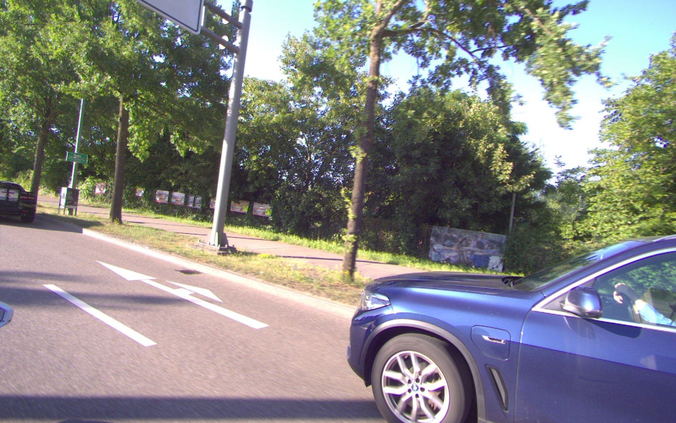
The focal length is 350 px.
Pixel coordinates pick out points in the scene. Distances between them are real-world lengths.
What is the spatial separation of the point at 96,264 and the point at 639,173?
18429mm

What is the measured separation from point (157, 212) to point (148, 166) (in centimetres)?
397

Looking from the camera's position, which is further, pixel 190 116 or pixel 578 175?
pixel 578 175

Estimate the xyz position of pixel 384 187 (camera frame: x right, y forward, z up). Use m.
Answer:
(2.47, 19.21, 1.76)

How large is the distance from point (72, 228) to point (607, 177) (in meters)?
22.1

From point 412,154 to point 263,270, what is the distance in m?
9.21

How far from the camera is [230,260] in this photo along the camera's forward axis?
9.41 m

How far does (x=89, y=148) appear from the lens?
85.5 ft

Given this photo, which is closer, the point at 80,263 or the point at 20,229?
the point at 80,263

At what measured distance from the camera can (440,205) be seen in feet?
55.4

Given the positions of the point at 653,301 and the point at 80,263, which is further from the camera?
the point at 80,263

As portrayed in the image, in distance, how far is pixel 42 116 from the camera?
19.1 meters

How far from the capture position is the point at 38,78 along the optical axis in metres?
17.0

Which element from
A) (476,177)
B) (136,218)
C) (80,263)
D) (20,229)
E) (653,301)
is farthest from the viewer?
(136,218)

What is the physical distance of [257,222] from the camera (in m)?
22.8

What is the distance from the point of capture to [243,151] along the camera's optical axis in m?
20.0

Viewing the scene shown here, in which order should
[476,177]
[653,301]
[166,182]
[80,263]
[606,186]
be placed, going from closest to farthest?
[653,301], [80,263], [606,186], [476,177], [166,182]

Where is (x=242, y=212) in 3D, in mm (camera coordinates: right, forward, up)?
(-6115, 21966, 517)

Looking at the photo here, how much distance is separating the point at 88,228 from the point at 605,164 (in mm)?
22507

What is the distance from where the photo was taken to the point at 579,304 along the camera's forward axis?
2299 millimetres

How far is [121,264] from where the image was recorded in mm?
7495

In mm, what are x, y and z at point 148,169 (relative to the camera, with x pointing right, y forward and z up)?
(-14442, 26264, 3762)

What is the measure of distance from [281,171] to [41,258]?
1758 cm
